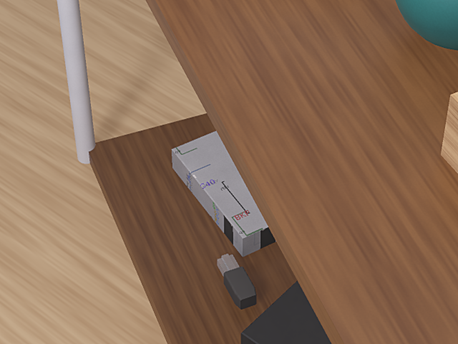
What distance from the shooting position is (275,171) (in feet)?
1.77

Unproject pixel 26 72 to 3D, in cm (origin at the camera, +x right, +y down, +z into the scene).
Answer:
(-16.9, -8.3, 105.3)

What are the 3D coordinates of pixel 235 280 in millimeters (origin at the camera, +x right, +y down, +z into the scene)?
(4, 74, 861)

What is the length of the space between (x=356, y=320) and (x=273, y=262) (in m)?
0.41

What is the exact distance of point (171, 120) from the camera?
1011mm

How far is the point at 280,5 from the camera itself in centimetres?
61.8

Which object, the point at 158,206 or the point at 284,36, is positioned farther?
the point at 158,206

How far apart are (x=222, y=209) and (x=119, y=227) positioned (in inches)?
3.21

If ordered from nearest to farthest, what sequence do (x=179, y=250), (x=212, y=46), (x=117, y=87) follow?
(x=212, y=46) → (x=179, y=250) → (x=117, y=87)

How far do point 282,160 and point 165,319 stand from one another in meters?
0.34

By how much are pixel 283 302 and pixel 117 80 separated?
30.1 cm

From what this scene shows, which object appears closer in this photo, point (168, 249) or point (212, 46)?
point (212, 46)

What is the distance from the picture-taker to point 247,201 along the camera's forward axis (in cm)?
90.2

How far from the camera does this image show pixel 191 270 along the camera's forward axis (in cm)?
88.5

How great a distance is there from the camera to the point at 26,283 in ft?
2.93

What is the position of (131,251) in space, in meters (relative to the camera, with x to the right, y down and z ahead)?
(-0.070, 0.056, 0.898)

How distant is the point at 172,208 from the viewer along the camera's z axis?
926 mm

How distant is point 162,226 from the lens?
2.997 ft

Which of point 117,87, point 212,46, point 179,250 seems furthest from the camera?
point 117,87

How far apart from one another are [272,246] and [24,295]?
0.18 m

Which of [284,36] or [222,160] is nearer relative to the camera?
[284,36]

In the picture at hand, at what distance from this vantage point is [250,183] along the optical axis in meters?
0.54

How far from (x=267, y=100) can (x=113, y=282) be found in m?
0.36
